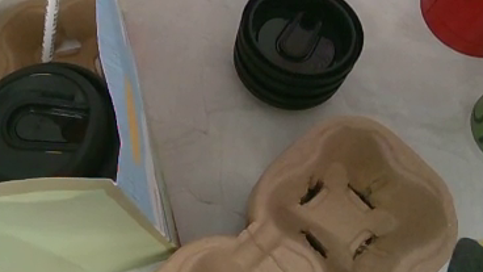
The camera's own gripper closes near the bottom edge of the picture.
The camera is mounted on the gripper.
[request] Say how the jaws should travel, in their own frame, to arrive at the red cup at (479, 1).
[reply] Right 0.212 metres, down 0.044 metres and forward 0.291 metres.
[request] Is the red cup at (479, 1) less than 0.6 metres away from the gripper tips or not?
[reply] Yep.
